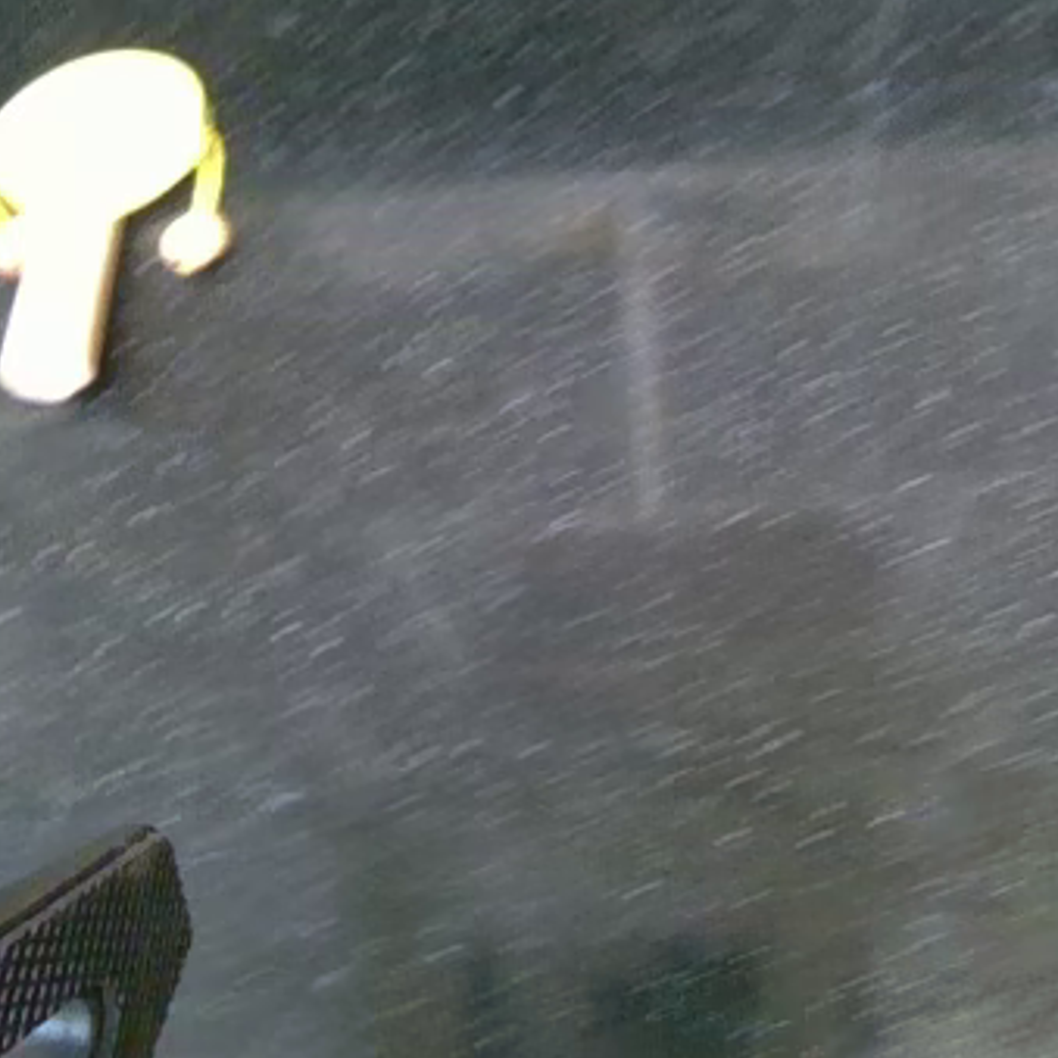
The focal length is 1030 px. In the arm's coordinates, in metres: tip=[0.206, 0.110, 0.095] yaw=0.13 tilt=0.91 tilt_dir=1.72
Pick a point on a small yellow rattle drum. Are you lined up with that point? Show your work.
Small yellow rattle drum: pixel (98, 129)
Spot straight below the gripper: (683, 917)
Error right in the image ≈ -0.147 m
Error up in the image ≈ 0.177 m
Image right, in the arm's axes = (cos(yaw), sin(yaw)) = (cos(0.13), sin(0.13)) = (0.992, 0.130)
Image up, in the arm's axes = (-sin(yaw), cos(yaw)) = (-0.130, 0.992)
Move = error right × image right + error up × image up = -0.147 × (0.992, 0.130) + 0.177 × (-0.130, 0.992) = (-0.169, 0.156) m
New position = tip + move = (0.206, 0.110) + (-0.169, 0.156) = (0.037, 0.266) m
Distance to move = √((-0.169)² + 0.156²) = 0.230 m
Lined up (within 0.02 m)? 0.230 ≥ 0.02, so no
